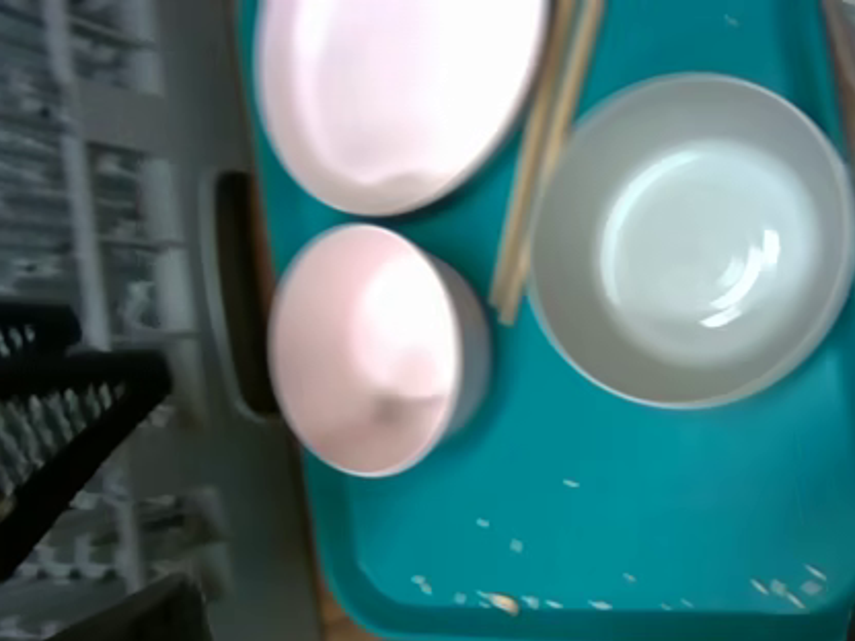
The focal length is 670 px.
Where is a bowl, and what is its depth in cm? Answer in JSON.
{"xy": [697, 229], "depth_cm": 27.9}
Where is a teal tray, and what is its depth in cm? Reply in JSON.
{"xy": [664, 506], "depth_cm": 29.7}
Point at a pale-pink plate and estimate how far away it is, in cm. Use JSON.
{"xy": [395, 79], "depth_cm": 35.6}
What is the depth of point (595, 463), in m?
0.31
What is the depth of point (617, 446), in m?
0.31
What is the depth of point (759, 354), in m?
0.26
